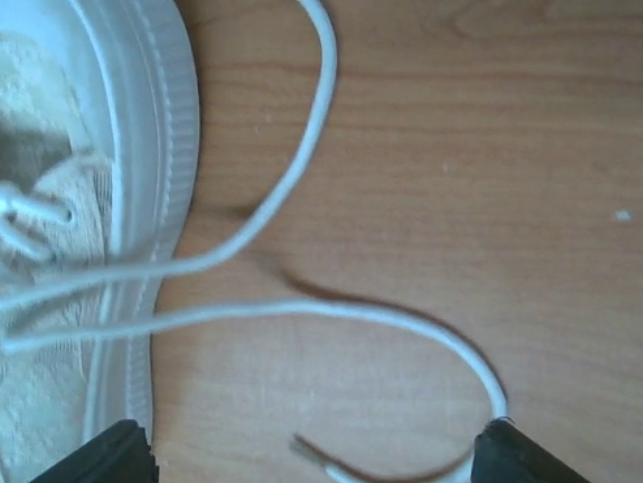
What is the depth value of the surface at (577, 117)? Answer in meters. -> The surface at (577, 117) sits about 0.164 meters away.
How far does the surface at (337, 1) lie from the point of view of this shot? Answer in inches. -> Depth: 7.0 inches.
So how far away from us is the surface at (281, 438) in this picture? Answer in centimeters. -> Somewhere near 22.4 centimeters.
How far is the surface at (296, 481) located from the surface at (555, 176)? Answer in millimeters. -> Around 168 millimeters.
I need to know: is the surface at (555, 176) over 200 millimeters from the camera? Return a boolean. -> false
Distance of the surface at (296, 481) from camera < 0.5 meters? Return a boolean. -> true
